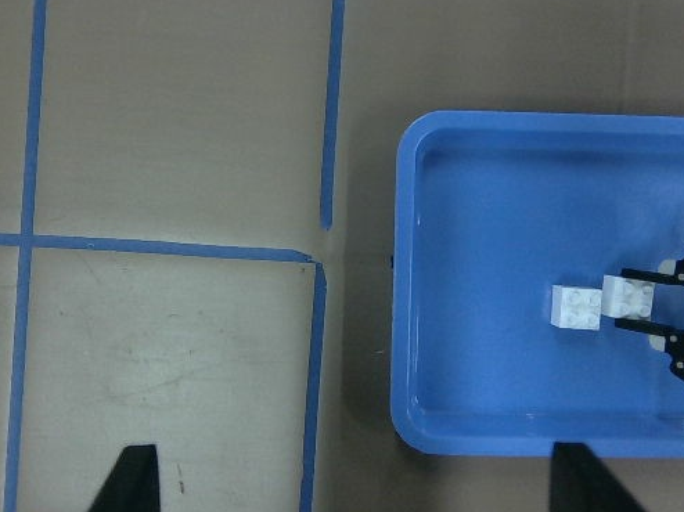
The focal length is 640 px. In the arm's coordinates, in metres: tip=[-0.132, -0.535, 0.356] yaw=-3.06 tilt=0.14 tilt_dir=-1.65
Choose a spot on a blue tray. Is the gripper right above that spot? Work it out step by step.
Blue tray: pixel (518, 204)
Spot straight below the gripper: (317, 302)
Error right in the picture ≈ 0.166 m
Error up in the picture ≈ 0.077 m
Picture right, in the arm's axes = (cos(yaw), sin(yaw)) = (cos(-3.06), sin(-3.06)) = (-0.997, -0.082)
Picture up, in the arm's axes = (-sin(yaw), cos(yaw)) = (0.082, -0.997)
Move = error right × picture right + error up × picture up = 0.166 × (-0.997, -0.082) + 0.077 × (0.082, -0.997) = (-0.159, -0.090) m
Target = tip + move = (-0.132, -0.535) + (-0.159, -0.090) = (-0.291, -0.625) m
Distance to move = √((-0.159)² + (-0.090)²) = 0.183 m
Lined up (within 0.02 m)? 0.183 ≥ 0.02, so no
